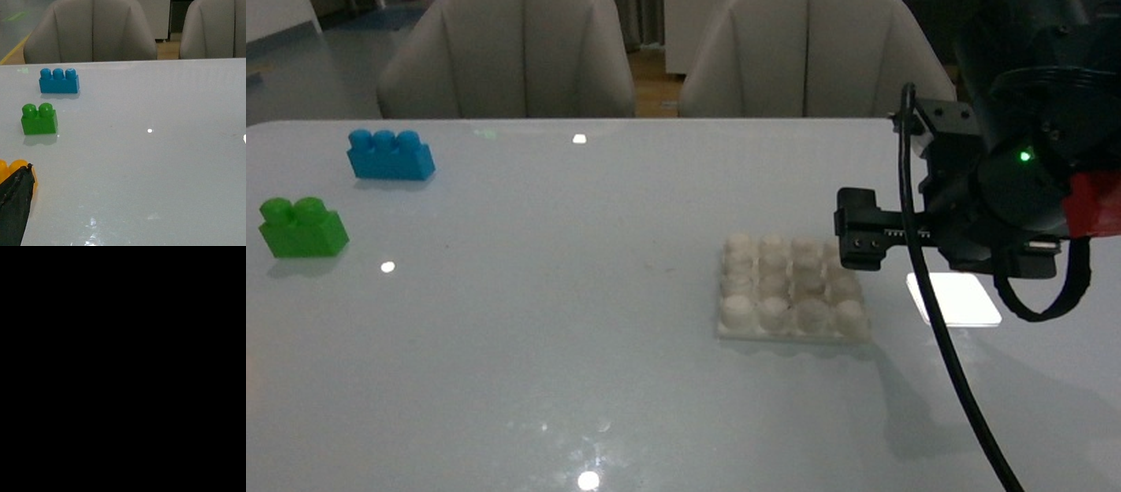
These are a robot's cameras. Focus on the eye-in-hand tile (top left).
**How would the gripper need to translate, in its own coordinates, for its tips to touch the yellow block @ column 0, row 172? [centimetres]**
16.4cm left, 20.7cm down and 20.8cm forward.

